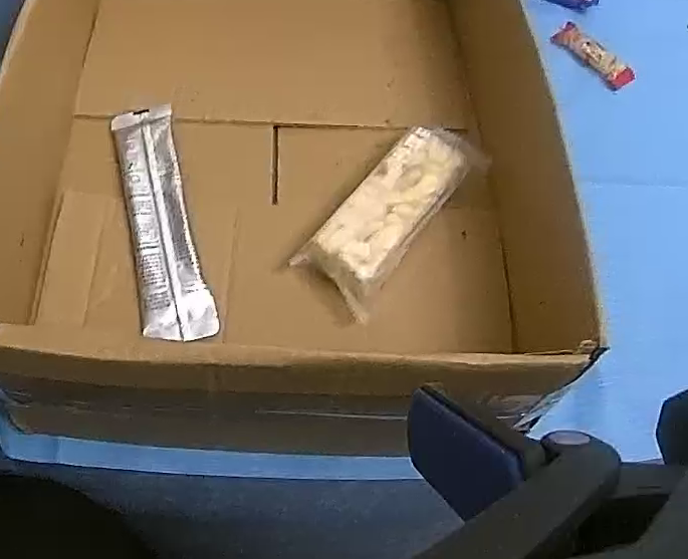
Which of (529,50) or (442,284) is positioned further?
(442,284)

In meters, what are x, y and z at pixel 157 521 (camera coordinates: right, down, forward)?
(-0.102, 0.142, 0.408)

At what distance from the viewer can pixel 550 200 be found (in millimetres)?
361

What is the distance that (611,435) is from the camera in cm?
41.5

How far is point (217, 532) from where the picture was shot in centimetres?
41.5

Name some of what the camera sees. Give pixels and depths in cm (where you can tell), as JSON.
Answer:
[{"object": "clear-wrapped pale nougat bar", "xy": [388, 221]}, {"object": "open cardboard box", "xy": [267, 361], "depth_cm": 28.5}, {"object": "silver stick pack", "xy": [164, 238], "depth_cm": 40.5}]

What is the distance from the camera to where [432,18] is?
1.729 ft

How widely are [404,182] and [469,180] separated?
54 mm

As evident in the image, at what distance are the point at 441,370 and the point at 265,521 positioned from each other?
172 mm

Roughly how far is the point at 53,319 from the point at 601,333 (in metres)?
0.277

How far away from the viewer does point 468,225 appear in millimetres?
436

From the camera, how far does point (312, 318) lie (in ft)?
1.315

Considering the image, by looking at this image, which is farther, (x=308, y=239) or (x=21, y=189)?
(x=308, y=239)

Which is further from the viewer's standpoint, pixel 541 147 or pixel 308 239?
pixel 308 239

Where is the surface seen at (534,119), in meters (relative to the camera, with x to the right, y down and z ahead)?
(0.103, -0.081, 0.382)

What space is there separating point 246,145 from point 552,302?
216 mm

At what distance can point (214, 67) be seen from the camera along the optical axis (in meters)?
0.488

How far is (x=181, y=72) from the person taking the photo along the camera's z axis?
48.2cm
